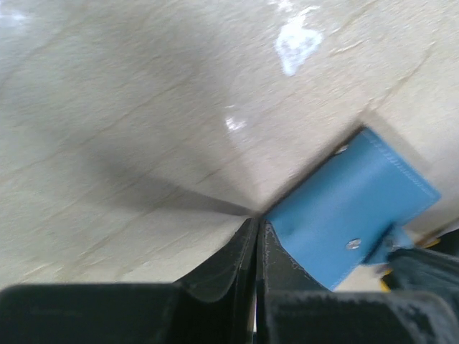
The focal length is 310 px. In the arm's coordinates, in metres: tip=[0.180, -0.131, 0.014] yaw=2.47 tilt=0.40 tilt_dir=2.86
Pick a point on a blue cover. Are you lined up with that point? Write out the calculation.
Blue cover: at (366, 193)
Going straight down, the gripper lands at: (252, 212)
Error right in the image ≈ 0.055 m
Error up in the image ≈ 0.008 m
Image right, in the arm's axes = (cos(yaw), sin(yaw)) = (cos(2.47), sin(2.47)) = (-0.783, 0.622)
Image up, in the arm's axes = (-sin(yaw), cos(yaw)) = (-0.622, -0.783)
Move = error right × image right + error up × image up = 0.055 × (-0.783, 0.622) + 0.008 × (-0.622, -0.783) = (-0.048, 0.028) m
New position = tip + move = (0.180, -0.131) + (-0.048, 0.028) = (0.132, -0.103) m
Length of the move = √((-0.048)² + 0.028²) = 0.056 m
Lined up (within 0.02 m)? 0.056 ≥ 0.02, so no
